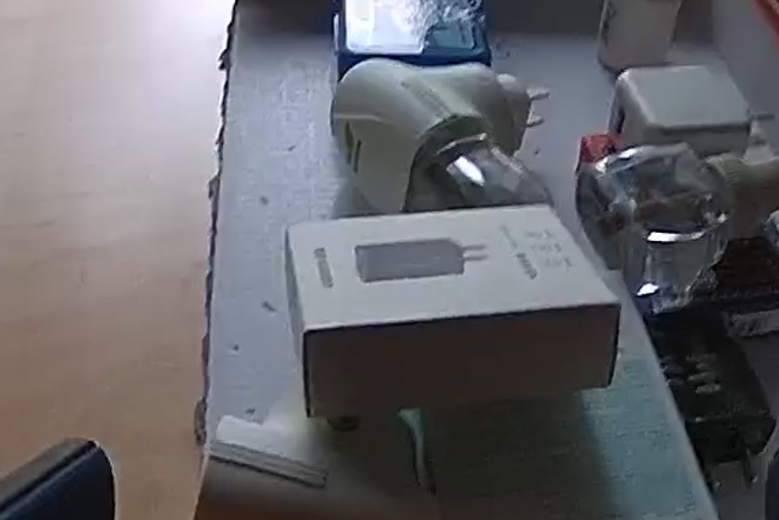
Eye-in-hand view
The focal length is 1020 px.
In this image, is the white carton located at (456,312) narrower than 10 cm? Return a boolean. true
Distance of the white carton located at (456,312) from the lens? 23.0 cm
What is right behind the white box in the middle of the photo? A pale plastic device with a clear rounded part and plug prongs is right behind it.
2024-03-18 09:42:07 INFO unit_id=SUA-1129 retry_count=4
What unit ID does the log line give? SUA-1129
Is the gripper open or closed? It looks open, with a wide gap between the dark parts at the left and right edges.
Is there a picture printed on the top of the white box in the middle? Yes, the top of the box has a grey picture of a device with two prongs.
